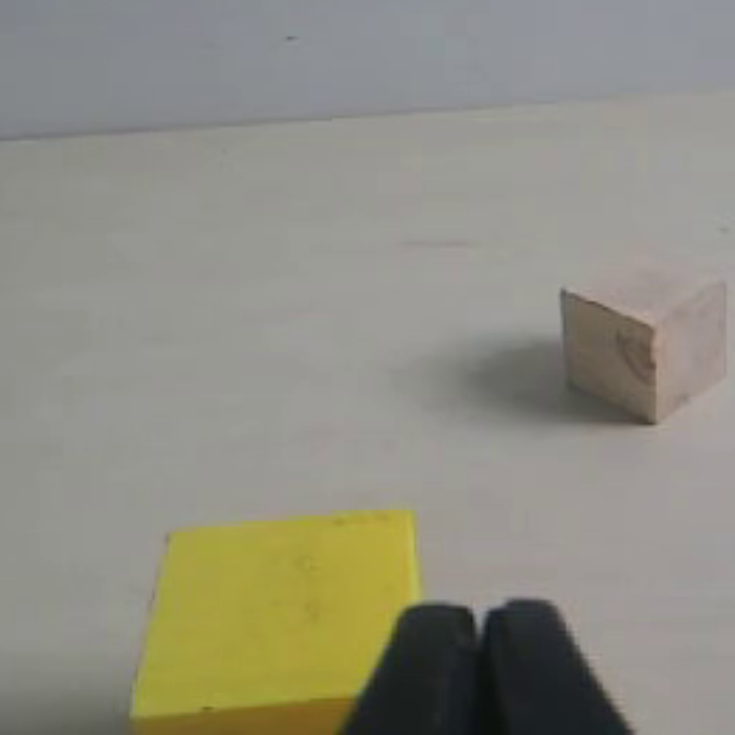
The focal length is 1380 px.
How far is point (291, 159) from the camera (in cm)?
66.1
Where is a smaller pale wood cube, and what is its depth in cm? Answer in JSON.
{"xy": [640, 330], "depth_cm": 43.9}
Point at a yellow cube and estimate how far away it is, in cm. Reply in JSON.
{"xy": [277, 612], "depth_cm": 31.1}
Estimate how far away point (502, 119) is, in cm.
67.6
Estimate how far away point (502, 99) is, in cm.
69.1
